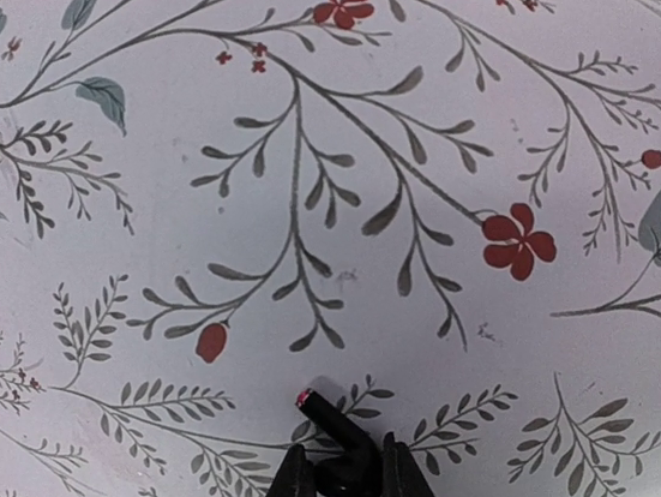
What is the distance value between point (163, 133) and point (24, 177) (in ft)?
0.18

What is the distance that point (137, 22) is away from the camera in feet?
0.34

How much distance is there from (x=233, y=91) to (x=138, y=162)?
32mm

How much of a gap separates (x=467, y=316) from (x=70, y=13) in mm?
157

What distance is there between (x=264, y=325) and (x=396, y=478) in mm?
47

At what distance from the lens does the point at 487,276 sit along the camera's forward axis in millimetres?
92

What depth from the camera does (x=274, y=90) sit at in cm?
9.8

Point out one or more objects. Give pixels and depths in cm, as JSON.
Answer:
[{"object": "black earbud", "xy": [344, 467], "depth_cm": 8.7}]

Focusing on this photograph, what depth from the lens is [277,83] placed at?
0.10 metres

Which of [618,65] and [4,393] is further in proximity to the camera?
[4,393]

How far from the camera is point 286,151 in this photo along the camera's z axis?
9.7 centimetres

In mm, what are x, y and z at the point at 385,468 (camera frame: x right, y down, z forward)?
(12, 50, 83)

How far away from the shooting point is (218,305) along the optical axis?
0.325ft

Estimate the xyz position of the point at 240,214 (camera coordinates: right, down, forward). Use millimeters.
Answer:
(-22, -8, 98)

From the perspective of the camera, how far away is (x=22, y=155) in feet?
0.35

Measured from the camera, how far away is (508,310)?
91mm
